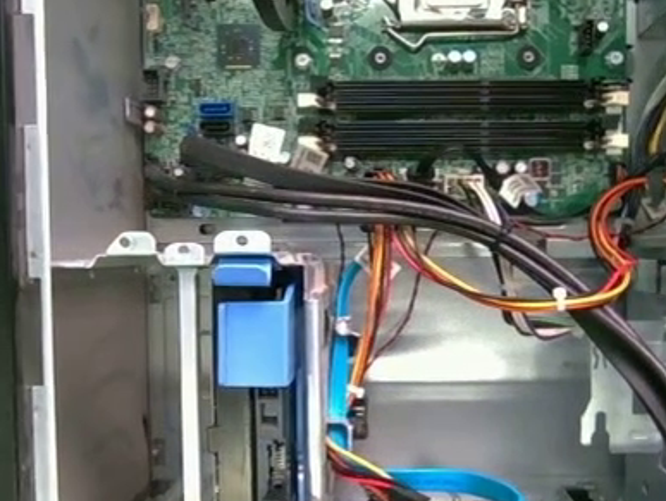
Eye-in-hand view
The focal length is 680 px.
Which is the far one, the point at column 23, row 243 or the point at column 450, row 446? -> The point at column 450, row 446
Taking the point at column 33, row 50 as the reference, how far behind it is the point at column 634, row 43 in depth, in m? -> Approximately 0.146 m
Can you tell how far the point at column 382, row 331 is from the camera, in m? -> Approximately 0.367 m
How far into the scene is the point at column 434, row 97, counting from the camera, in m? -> Approximately 0.342 m
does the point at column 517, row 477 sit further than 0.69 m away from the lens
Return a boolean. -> False
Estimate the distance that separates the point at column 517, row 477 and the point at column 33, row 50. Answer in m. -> Approximately 0.306 m
